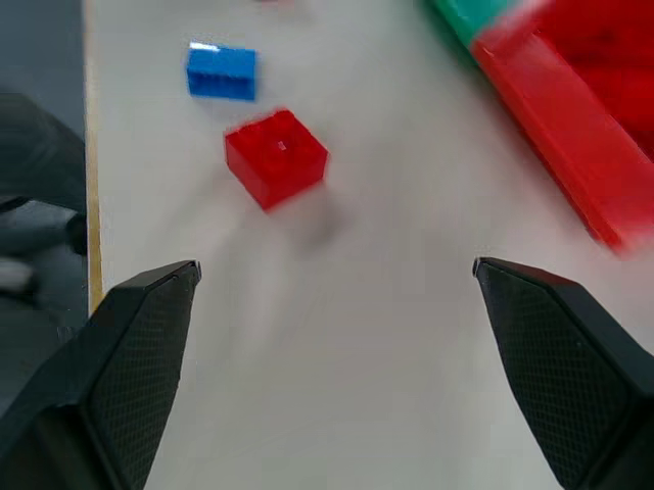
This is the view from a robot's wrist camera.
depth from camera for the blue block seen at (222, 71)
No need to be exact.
~195 mm.
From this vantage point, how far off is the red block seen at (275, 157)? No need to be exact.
~169 mm.
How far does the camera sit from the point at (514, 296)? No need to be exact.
~85 mm.
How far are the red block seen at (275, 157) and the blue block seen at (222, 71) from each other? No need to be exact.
~61 mm.
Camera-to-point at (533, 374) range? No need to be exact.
~77 mm.
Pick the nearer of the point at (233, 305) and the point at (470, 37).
The point at (233, 305).
